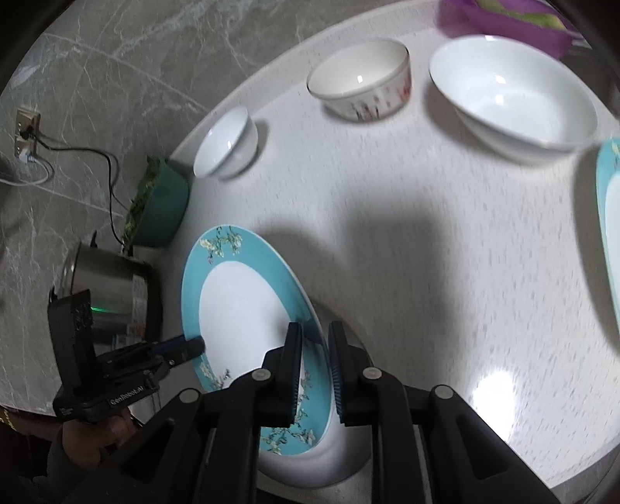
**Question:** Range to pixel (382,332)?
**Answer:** about 158 mm

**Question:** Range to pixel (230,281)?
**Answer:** about 182 mm

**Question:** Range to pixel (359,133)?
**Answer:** about 220 mm

